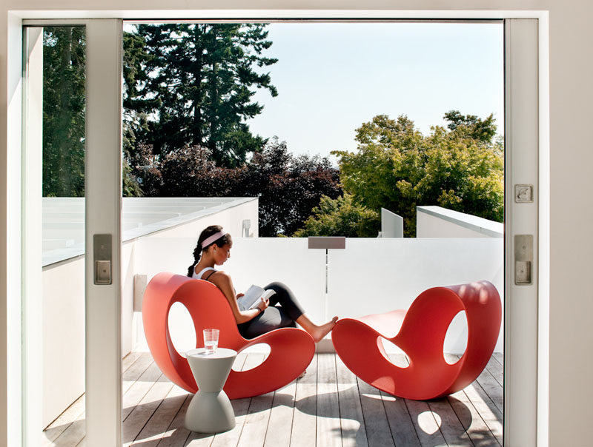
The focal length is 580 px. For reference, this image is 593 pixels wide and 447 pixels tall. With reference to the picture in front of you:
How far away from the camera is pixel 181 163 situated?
4699mm

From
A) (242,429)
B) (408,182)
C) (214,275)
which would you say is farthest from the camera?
(408,182)

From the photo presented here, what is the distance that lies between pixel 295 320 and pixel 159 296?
1.23 meters

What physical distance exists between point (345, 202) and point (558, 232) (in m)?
2.16

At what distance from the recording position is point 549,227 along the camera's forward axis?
2.39 m

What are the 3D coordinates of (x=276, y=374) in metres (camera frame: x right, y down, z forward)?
(-0.12, 0.91, 3.49)

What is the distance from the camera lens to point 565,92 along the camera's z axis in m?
2.38

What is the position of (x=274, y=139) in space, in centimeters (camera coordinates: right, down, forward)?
(-17, -67, 459)

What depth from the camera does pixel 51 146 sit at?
2502mm

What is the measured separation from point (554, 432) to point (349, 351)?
1.41 metres

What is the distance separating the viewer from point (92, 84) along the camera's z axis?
2488 mm

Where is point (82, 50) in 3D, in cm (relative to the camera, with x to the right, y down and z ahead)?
(-92, -75, 250)

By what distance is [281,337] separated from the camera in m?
3.46

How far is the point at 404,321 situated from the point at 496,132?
3.97ft

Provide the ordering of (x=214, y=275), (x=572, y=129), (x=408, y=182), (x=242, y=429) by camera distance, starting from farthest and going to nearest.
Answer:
(x=408, y=182) > (x=214, y=275) > (x=242, y=429) > (x=572, y=129)

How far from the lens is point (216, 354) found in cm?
302

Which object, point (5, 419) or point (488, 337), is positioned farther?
point (488, 337)

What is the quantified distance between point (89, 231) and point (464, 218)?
236 centimetres

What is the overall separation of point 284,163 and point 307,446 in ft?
7.80

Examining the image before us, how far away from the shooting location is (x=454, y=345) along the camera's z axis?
4371 mm

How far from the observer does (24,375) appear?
2.48 metres

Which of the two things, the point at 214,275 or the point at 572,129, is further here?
the point at 214,275

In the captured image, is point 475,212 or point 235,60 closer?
point 475,212
